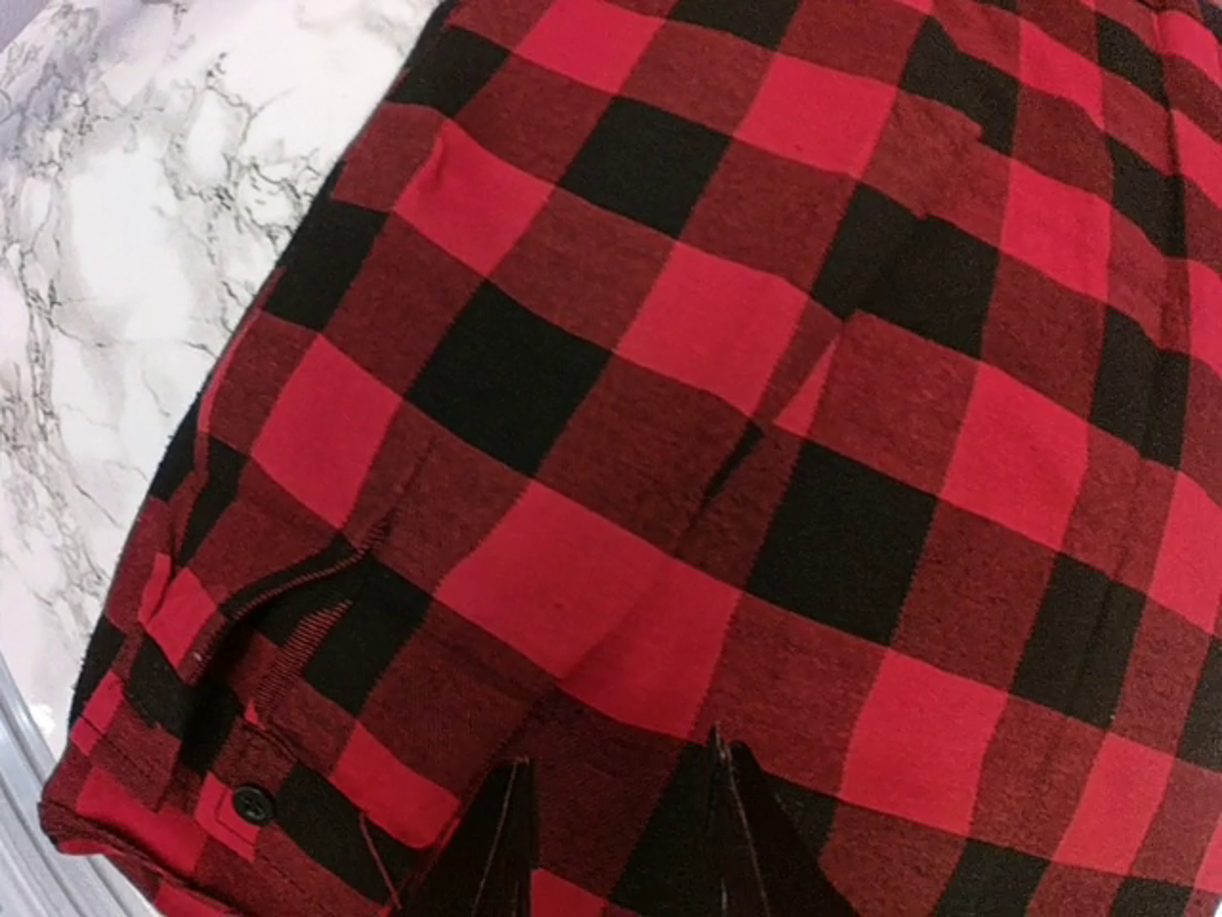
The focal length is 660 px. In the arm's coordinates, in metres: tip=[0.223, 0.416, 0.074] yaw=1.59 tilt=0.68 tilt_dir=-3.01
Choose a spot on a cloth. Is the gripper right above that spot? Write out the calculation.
Cloth: pixel (736, 367)
Going straight down, the gripper lands at: (617, 734)
Offset right in the picture ≈ 0.030 m
Offset up in the picture ≈ 0.085 m
Picture right, in the arm's axes = (cos(yaw), sin(yaw)) = (cos(1.59), sin(1.59)) = (-0.019, 1.000)
Picture up, in the arm's axes = (-sin(yaw), cos(yaw)) = (-1.000, -0.019)
Move = offset right · picture right + offset up · picture up = 0.030 · (-0.019, 1.000) + 0.085 · (-1.000, -0.019) = (-0.086, 0.028) m
Goal = tip + move = (0.223, 0.416) + (-0.086, 0.028) = (0.137, 0.444) m
Length of the move = √((-0.086)² + 0.028²) = 0.090 m
Lined up (within 0.02 m)? 0.090 ≥ 0.02, so no
